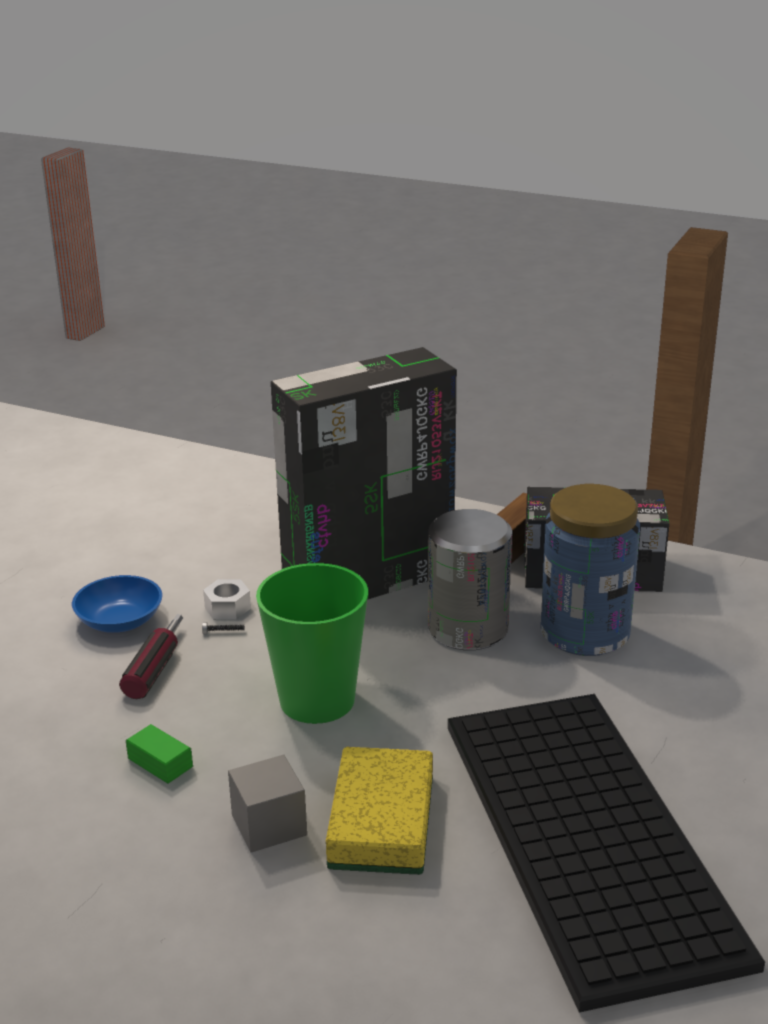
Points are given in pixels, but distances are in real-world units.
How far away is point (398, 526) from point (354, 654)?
7.77 inches

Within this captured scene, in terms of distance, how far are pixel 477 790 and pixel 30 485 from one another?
700 millimetres

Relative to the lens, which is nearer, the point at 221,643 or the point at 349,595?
the point at 349,595

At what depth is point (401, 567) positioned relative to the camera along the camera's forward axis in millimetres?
1307

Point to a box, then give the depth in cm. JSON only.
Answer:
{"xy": [366, 465], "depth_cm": 123.4}

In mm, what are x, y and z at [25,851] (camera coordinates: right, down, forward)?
(-267, 253, 1013)

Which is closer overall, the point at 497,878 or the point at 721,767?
the point at 497,878

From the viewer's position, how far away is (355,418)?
1.21 meters

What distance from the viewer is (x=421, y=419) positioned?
4.073 feet

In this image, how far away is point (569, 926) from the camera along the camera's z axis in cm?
91.9

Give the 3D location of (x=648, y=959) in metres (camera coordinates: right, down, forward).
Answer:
(0.174, 0.294, 0.893)

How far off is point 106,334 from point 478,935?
146.85 inches

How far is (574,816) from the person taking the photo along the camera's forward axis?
1.01m

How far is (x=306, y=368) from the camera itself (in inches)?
164.01

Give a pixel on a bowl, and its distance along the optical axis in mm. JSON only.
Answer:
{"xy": [117, 603], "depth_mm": 1297}

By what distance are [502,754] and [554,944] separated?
19.6cm

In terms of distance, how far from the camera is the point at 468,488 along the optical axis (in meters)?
3.48

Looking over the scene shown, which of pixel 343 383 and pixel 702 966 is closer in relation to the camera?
pixel 702 966

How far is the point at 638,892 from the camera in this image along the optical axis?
0.94m
